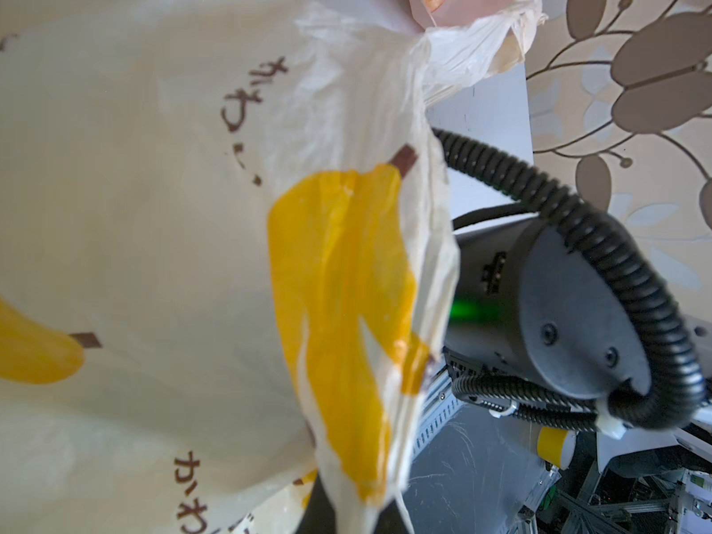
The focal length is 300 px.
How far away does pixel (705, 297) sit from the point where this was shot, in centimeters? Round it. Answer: Close to 52 cm.
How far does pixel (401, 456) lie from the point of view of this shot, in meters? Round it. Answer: Estimated at 0.07 m.
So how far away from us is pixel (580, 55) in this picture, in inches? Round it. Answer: It's about 21 in away.
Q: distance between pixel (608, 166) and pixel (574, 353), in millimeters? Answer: roughly 665 mm
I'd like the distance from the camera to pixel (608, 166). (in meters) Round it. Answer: Depth: 0.56 m.
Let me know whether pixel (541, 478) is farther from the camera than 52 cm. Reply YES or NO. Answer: YES.
